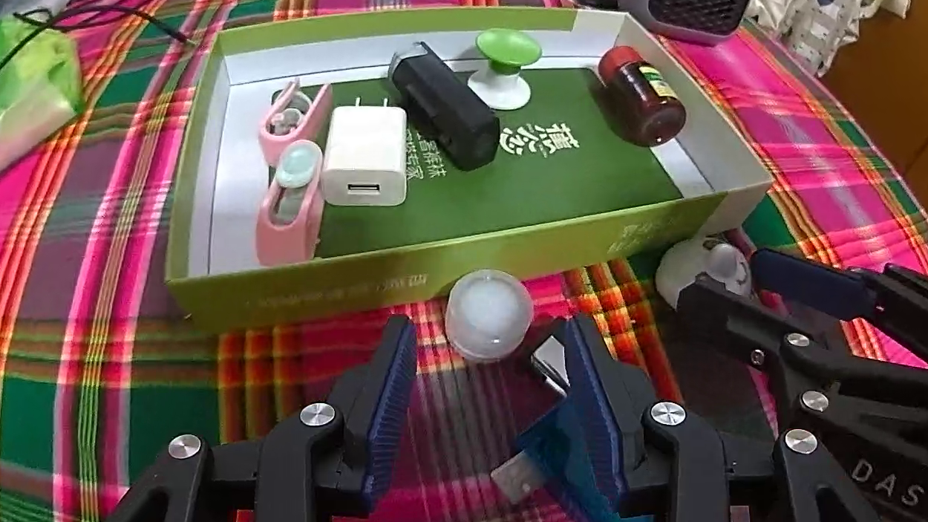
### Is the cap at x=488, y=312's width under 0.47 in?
no

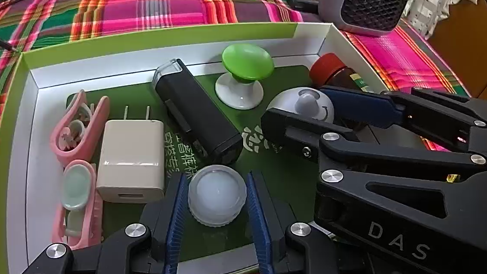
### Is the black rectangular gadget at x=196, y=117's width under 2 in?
yes

